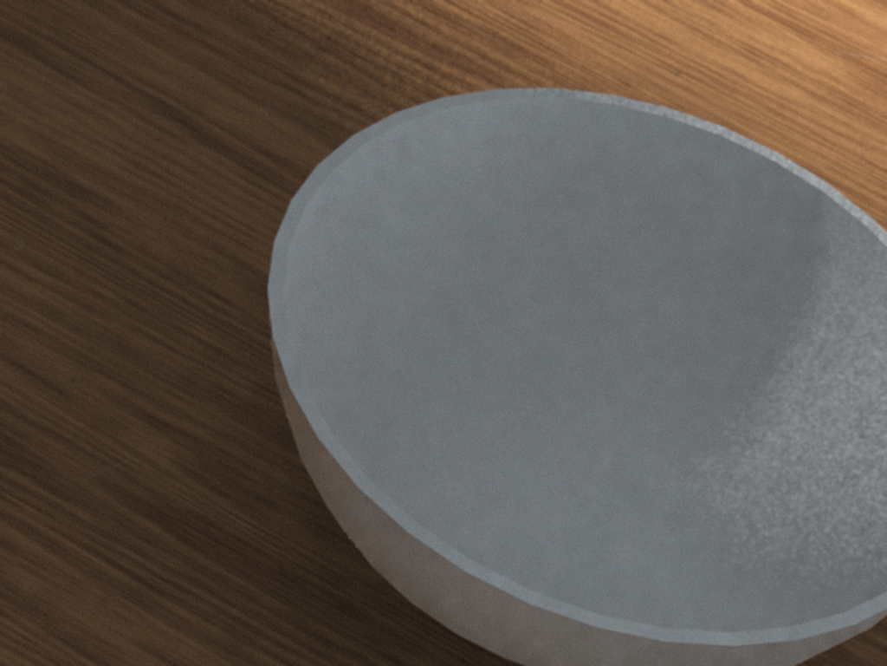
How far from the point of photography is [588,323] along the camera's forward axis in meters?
0.634

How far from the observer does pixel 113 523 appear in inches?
22.83

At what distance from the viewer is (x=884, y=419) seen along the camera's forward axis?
23.91 inches

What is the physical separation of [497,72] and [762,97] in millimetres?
67

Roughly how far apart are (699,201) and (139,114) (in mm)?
128

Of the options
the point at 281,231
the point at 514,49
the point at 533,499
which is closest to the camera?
the point at 281,231

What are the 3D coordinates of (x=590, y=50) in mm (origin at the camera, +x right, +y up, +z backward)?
(35, 68, -717)

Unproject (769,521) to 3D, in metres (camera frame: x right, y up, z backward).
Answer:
(0.067, -0.039, -0.612)

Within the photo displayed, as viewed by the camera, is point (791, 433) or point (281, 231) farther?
point (791, 433)

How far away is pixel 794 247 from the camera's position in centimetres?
62.4

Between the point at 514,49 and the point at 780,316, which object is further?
the point at 514,49

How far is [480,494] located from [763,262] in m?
0.080

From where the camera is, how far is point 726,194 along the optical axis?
2.057 feet

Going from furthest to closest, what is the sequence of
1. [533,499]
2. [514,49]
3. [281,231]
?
[514,49] > [533,499] > [281,231]

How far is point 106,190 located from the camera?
643 millimetres

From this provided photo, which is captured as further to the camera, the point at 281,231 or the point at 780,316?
the point at 780,316

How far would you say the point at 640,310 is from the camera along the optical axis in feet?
2.081

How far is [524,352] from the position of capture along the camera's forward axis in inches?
24.81

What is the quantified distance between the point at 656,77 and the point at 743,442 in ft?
0.411

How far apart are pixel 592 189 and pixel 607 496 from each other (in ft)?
0.217

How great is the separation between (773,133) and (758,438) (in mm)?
114

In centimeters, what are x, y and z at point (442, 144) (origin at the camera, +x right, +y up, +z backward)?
(0.0, 3.9, -61.1)

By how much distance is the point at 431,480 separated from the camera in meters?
0.603
